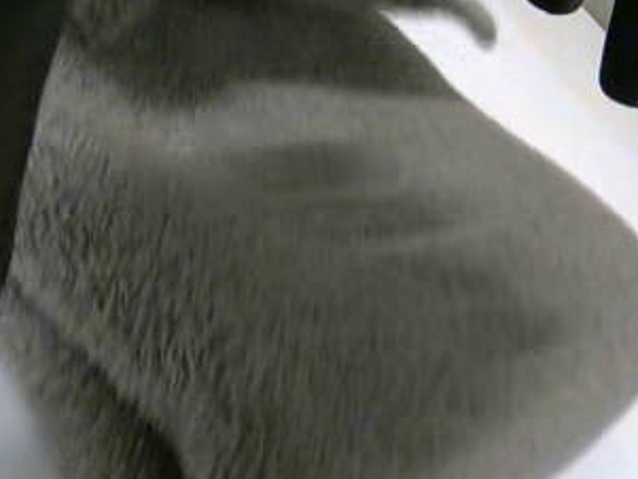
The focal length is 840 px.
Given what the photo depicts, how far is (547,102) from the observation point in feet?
1.682

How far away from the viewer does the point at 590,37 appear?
0.621m

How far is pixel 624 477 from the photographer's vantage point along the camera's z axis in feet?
1.077

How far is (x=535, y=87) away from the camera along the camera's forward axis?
516 millimetres
